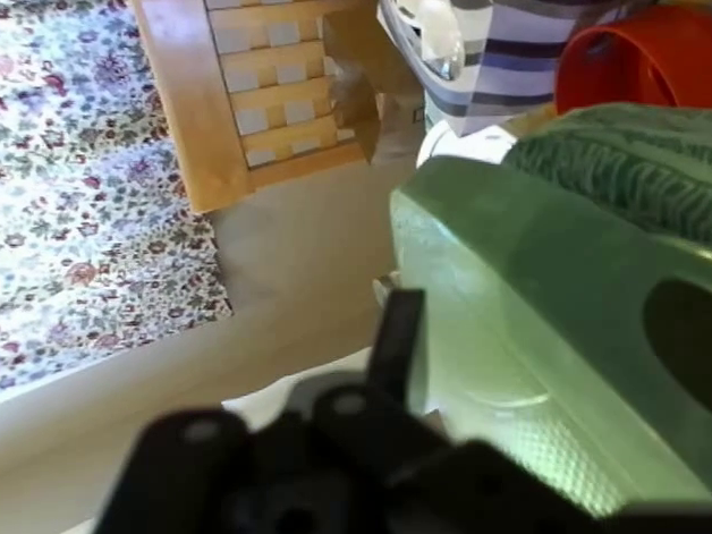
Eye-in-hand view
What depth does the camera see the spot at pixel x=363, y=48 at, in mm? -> 963mm
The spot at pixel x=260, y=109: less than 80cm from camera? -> no
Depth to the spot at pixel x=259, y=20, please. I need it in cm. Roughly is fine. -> 104cm
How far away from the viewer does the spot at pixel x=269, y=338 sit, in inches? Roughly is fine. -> 90in
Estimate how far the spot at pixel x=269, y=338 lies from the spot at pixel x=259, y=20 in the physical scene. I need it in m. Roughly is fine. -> 1.34m
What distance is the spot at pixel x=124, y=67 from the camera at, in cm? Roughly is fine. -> 168cm
